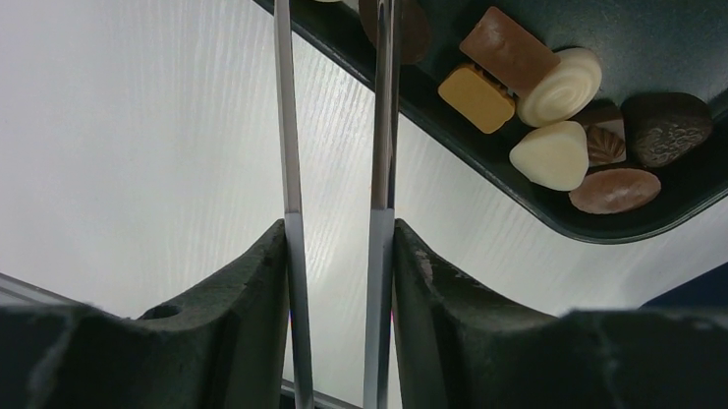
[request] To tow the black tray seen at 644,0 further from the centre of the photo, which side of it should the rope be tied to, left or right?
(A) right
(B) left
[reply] (A)
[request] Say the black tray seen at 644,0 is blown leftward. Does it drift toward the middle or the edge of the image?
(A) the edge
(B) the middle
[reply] (B)
